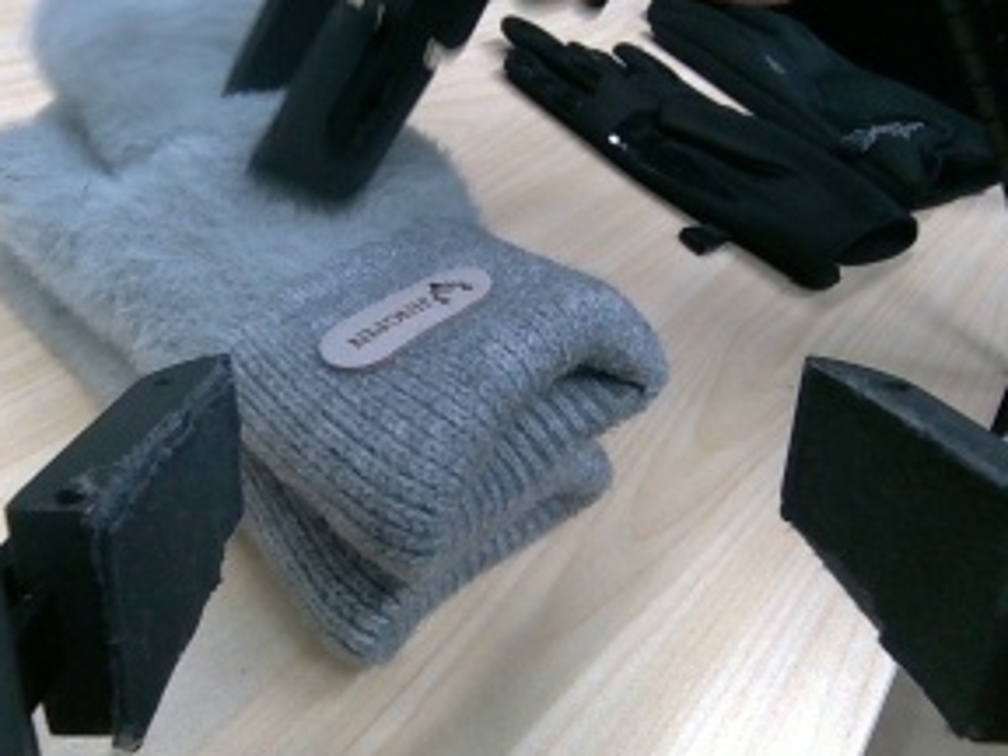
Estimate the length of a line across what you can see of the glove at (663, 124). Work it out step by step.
Physical size ≈ 21.4 cm
Edges: (504, 24), (877, 260)
Apparent size = sqrt((877 - 504)^2 + (260 - 24)^2) = 441 px
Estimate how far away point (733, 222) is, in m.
0.31
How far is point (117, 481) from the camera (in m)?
0.07
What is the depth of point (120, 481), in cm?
6.6
